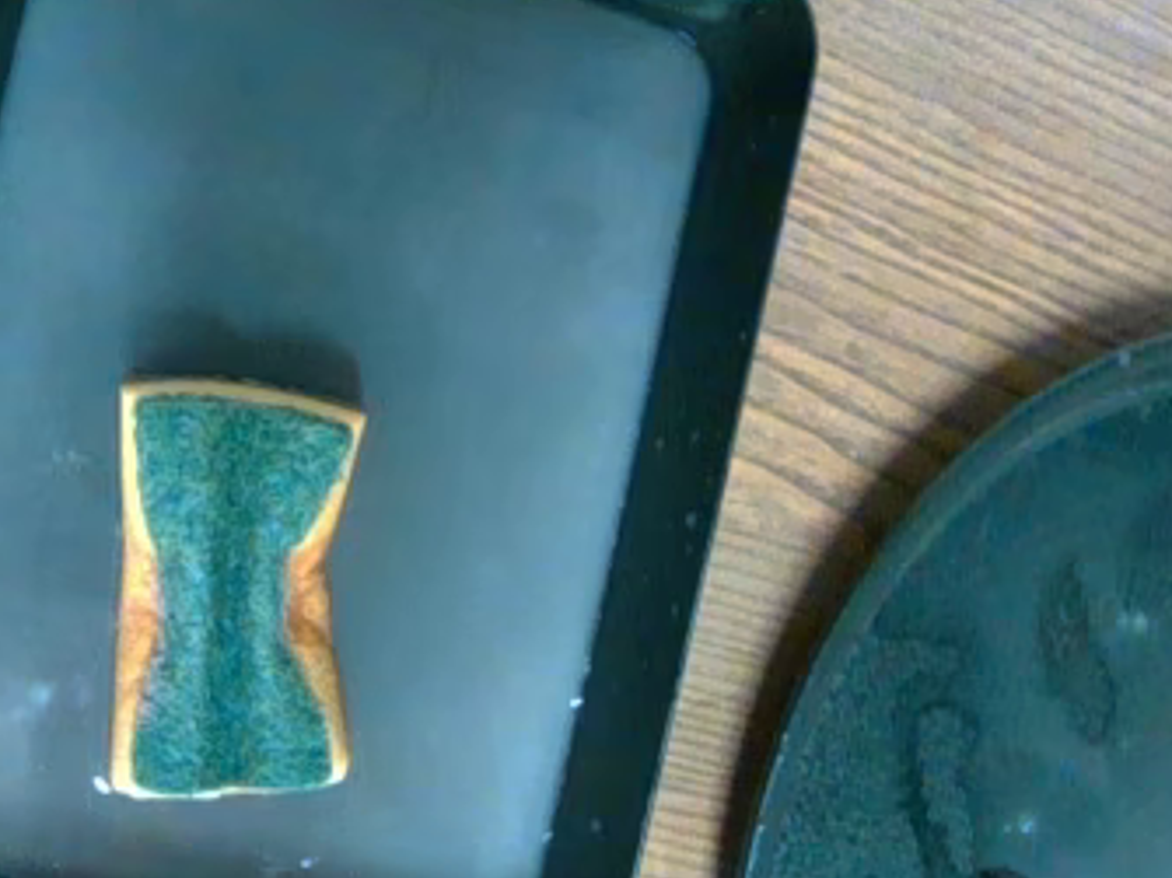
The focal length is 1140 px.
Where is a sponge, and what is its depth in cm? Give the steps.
Location: (236, 449)
Endpoints: (228, 792), (244, 386)
Apparent size = √((244 - 228)² + (792 - 386)²) = 406 px
Physical size ≈ 9.0 cm
Distance from the camera = focal length × physical size / apparent size = 1140 × 9.0 / 406 = 25.3 cm
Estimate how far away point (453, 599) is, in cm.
29.7
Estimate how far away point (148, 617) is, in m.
0.25
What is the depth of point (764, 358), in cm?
31.7
